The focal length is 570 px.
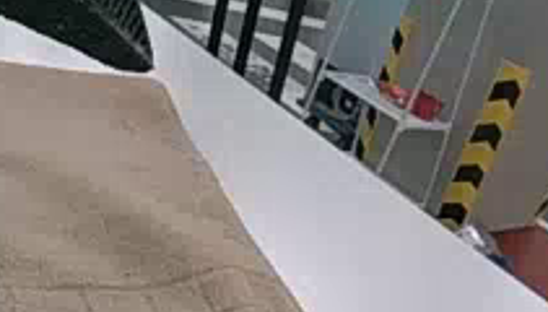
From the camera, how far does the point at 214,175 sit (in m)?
0.456

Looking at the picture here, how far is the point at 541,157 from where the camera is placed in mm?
2547

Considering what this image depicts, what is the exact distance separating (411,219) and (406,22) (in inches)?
90.37

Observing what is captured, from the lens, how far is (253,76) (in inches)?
156.02

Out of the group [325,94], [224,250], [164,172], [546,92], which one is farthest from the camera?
[325,94]

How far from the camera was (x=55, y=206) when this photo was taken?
1.138 ft

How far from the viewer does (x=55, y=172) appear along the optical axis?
0.377 m

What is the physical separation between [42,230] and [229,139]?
272 millimetres

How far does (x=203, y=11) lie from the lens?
5.716m

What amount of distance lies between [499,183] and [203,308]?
7.903 ft

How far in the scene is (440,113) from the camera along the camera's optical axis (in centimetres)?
236.7

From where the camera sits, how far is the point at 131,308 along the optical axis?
0.280 m

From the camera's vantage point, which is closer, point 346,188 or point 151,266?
point 151,266

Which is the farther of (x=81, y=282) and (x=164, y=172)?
(x=164, y=172)

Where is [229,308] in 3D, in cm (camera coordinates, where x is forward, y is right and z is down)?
(29.3, -2.2, 7.8)

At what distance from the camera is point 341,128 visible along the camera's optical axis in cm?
299.7

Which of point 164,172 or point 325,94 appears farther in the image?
point 325,94

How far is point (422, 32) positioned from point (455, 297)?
2322mm

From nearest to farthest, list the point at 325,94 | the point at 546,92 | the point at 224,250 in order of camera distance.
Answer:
the point at 224,250, the point at 546,92, the point at 325,94

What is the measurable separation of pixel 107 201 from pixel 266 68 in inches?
156.02

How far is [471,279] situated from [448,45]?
2.161 m

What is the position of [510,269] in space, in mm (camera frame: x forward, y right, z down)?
(2282, 1020, 485)

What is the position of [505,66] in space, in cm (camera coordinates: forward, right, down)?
(217.7, 92.4, -36.4)
